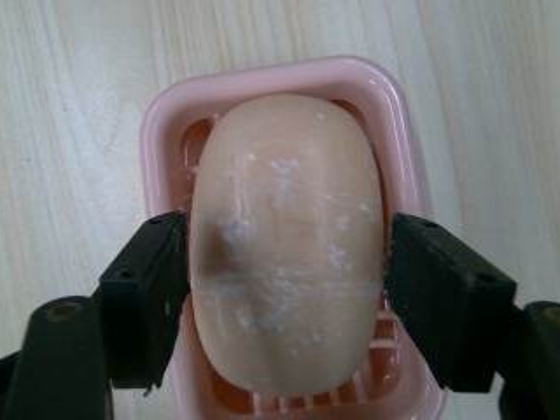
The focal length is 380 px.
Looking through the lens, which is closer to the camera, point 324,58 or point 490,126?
point 324,58

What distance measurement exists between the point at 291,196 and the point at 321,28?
0.08 metres

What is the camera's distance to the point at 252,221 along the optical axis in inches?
3.50

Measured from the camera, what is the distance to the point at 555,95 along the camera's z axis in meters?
0.15

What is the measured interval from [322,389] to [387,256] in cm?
3.6

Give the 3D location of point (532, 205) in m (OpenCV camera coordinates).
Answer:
(0.097, -0.002, 0.154)

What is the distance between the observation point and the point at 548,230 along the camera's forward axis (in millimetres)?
154

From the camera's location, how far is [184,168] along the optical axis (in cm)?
12.1

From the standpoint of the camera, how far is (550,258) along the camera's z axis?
0.503 feet

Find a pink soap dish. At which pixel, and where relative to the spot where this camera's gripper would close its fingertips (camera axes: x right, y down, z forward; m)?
[394, 112], offset (0.035, -0.036, 0.007)

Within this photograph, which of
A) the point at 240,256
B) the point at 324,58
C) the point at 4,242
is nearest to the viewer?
the point at 240,256

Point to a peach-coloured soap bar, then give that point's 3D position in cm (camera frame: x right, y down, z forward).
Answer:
[286, 237], at (0.1, 0.6, 8.9)

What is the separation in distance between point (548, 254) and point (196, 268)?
13.7 cm

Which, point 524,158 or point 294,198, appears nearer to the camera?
point 294,198

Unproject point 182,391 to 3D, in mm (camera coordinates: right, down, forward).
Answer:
(-30, 56, 115)

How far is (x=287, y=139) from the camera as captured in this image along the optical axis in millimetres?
108

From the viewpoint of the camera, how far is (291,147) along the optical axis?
0.354 ft

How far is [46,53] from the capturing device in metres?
0.15

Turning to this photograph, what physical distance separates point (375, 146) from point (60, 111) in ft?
0.41
